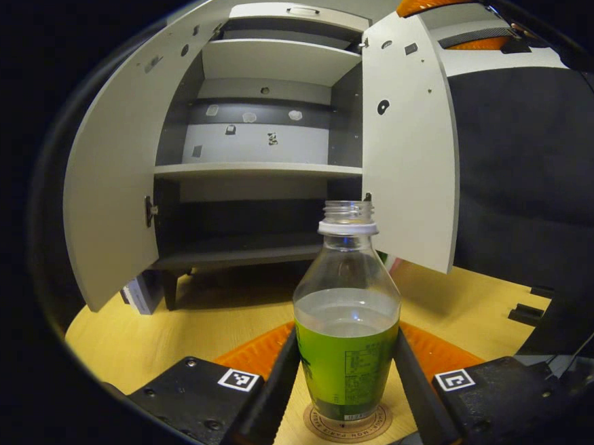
Measured in 3D, the distance from point [288, 374] to point [518, 311] is 19.6 inches.
Seen from the camera, of point [518, 311] and point [353, 338] the further one is point [518, 311].
Point [288, 374] sits 3.6 inches from the camera.
